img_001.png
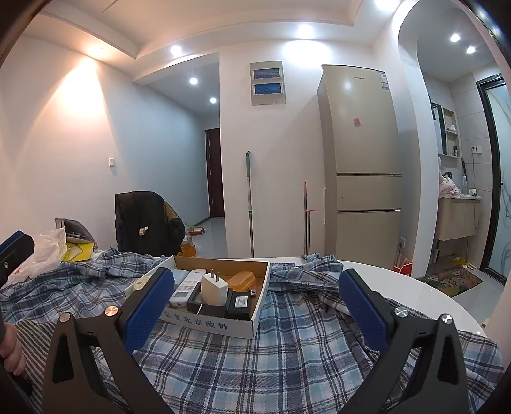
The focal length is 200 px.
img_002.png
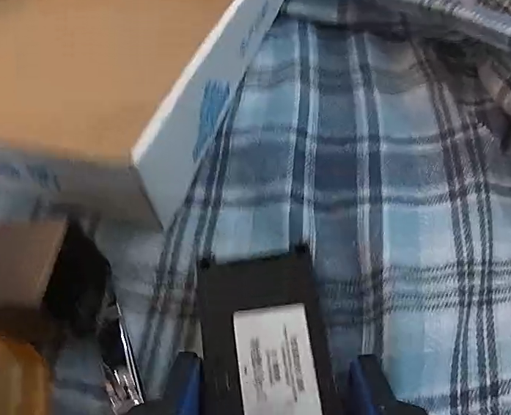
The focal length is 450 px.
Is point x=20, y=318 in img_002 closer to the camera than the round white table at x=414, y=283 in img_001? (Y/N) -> Y
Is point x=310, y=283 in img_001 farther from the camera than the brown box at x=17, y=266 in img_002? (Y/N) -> Y
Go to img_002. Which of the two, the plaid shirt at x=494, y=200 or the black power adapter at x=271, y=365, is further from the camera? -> The plaid shirt
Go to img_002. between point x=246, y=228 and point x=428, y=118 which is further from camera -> Point x=428, y=118
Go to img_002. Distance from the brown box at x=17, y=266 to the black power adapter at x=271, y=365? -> ~75 mm
